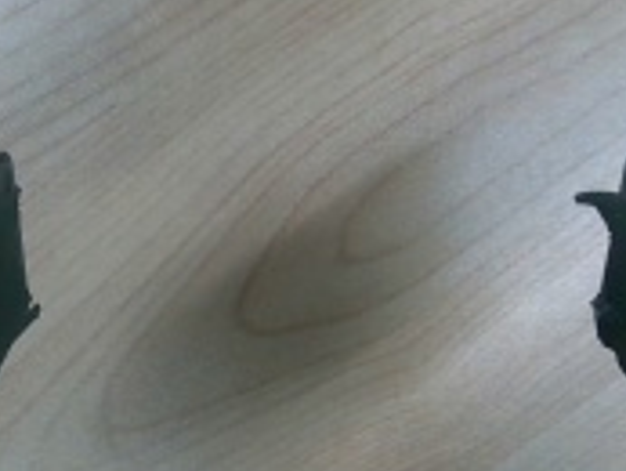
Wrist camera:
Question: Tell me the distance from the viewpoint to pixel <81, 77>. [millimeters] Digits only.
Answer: 135

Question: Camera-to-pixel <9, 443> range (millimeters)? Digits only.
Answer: 137

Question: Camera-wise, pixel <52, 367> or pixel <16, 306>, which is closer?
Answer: pixel <16, 306>

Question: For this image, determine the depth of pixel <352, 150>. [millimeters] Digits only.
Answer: 139

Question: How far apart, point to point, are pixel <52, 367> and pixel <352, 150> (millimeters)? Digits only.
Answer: 65

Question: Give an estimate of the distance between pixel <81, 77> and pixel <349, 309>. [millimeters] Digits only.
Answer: 62

